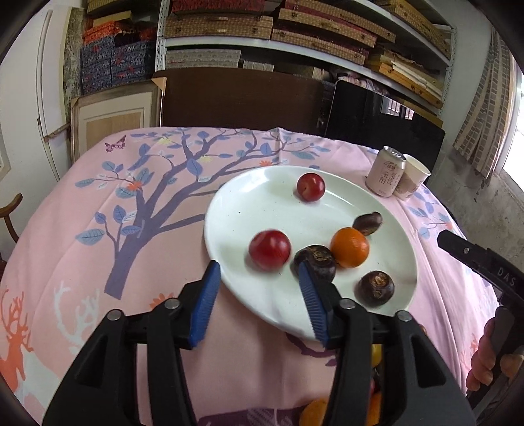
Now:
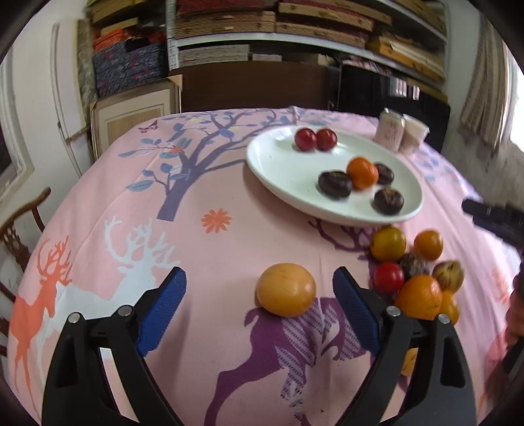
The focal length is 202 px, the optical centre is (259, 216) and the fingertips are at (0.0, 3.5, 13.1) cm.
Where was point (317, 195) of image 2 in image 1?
[291, 283]
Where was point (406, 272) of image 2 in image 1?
[377, 382]
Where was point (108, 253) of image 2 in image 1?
[59, 329]
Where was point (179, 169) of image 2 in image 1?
[133, 219]
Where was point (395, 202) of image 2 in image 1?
[384, 294]
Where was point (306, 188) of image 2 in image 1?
[278, 271]
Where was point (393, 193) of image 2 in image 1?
[383, 282]
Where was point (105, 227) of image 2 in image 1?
[54, 295]
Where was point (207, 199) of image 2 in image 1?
[157, 276]
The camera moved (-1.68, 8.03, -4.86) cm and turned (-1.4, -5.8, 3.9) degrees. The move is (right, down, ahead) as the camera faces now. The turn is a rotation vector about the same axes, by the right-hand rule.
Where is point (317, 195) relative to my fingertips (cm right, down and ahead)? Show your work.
In image 1: (291, 283)
Lens distortion: small
Corrected for the turn = (291, 283) rotated by (1.4, 5.8, -3.9) degrees = (316, 276)
Parallax in y = 276 − 195 = 81 px
Pixels from centre = 276 − 216 = 60 px
Depth = (focal length × move down − pixels from centre × move ahead) / parallax = (202 × 8.03 − 60 × (-4.86)) / 81 = (1622.06 − (-291.6)) / 81 = 1913.66 / 81 = 23.6 cm
Right of the camera ≈ 7.1 cm
Down from the camera ≈ -2.5 cm
From the fingertips = (right, down, depth) − fingertips = (7.1, -2.5, 23.6) − (0.0, 3.5, 13.1) = (7.1, -6.0, 10.5) cm
Between the fingers? no
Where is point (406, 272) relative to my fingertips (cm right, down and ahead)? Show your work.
In image 1: (377, 382)
Lens distortion: too large to triangulate
Depth by eye ≈ 14.7 cm
Right of the camera ≈ 13.9 cm
Down from the camera ≈ 5.3 cm
From the fingertips = (right, down, depth) − fingertips = (13.9, 5.3, 14.7) − (0.0, 3.5, 13.1) = (13.9, 1.8, 1.6) cm
Between the fingers? no
